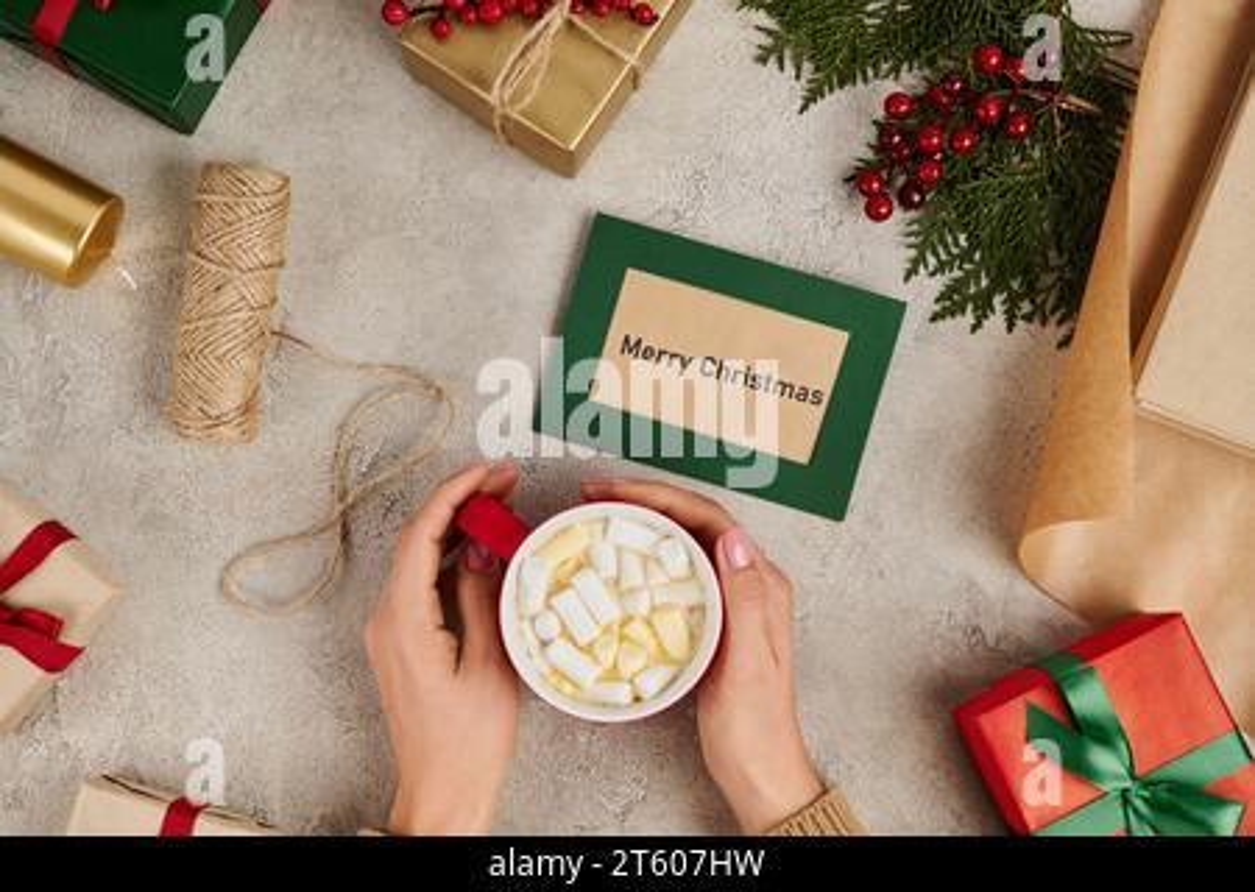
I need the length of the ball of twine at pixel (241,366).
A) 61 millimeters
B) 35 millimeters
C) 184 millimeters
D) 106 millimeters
C
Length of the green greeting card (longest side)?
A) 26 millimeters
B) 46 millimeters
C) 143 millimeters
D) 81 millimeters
C
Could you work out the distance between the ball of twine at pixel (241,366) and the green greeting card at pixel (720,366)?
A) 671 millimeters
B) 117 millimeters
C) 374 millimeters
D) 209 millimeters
D
